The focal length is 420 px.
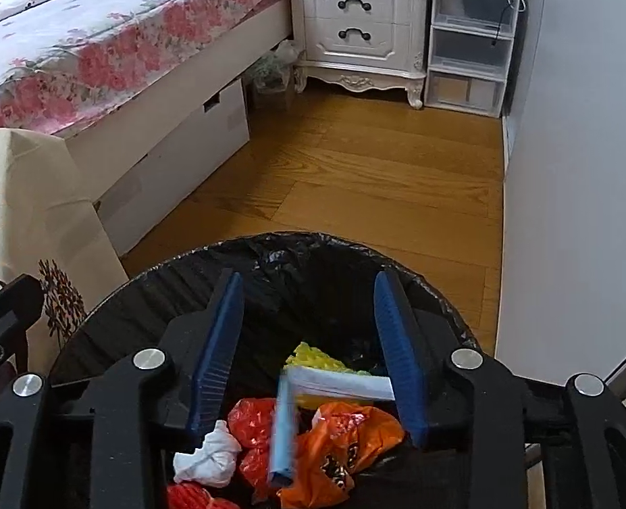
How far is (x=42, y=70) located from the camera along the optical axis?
58.0cm

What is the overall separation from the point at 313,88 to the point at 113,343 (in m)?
1.556

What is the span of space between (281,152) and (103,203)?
2.083ft

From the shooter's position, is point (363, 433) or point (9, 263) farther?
point (363, 433)

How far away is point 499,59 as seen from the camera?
1285mm

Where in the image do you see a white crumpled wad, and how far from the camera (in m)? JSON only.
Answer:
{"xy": [211, 462], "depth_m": 0.239}

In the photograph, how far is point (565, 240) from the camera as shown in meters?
0.514

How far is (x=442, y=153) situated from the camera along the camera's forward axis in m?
1.296

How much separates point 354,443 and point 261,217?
926mm

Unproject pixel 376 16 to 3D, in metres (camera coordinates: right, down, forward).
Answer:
(0.230, -0.829, 1.285)

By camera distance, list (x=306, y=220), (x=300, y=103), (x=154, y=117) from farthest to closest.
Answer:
(x=300, y=103) → (x=306, y=220) → (x=154, y=117)

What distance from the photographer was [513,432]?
0.061 m

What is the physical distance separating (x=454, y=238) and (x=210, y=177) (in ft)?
2.458

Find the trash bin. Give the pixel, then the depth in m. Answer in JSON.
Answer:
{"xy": [255, 255], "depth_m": 0.305}

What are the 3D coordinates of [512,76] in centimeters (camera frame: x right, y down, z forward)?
(75.3, -63.3, 132.3)

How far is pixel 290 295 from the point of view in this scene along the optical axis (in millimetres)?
308

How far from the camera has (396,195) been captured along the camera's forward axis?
3.840ft

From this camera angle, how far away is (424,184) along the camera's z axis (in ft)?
3.944

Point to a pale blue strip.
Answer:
(280, 438)

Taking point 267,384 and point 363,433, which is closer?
point 363,433
